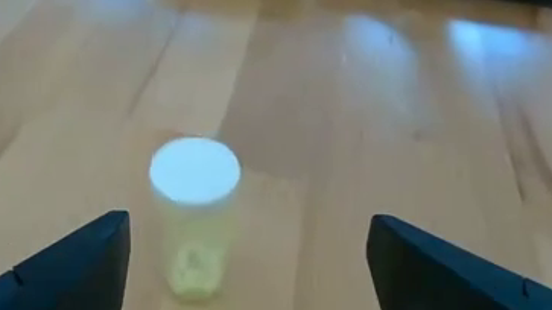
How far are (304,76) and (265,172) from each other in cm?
7.8

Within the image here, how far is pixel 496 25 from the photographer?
346mm

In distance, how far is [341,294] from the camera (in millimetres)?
190

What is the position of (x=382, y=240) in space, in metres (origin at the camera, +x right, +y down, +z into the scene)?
(0.021, 0.017, 0.103)

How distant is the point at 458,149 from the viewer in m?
0.255

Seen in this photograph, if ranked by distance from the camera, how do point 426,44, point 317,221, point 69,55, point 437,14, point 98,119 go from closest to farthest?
point 317,221
point 98,119
point 69,55
point 426,44
point 437,14

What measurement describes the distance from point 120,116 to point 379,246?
0.565ft

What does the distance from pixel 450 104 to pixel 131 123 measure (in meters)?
0.171

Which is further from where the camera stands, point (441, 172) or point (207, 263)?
point (441, 172)

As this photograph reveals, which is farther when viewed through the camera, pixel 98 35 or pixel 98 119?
pixel 98 35

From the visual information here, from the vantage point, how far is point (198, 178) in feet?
0.457

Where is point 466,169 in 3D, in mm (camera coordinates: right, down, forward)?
(88, 7, 245)

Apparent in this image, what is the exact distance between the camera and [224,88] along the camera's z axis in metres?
0.264

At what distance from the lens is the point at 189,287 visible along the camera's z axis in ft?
0.573

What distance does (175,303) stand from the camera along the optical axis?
17.6cm

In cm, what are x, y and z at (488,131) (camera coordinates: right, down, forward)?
(10.7, -1.2, 26.8)

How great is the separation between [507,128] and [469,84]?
37 mm

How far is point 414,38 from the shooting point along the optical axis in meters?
0.323

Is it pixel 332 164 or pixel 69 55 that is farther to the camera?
pixel 69 55

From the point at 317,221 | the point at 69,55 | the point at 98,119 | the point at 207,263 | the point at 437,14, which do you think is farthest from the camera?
the point at 437,14

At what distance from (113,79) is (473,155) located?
187 mm

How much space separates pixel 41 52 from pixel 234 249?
16.8 cm

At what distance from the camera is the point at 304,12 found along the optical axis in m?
0.329
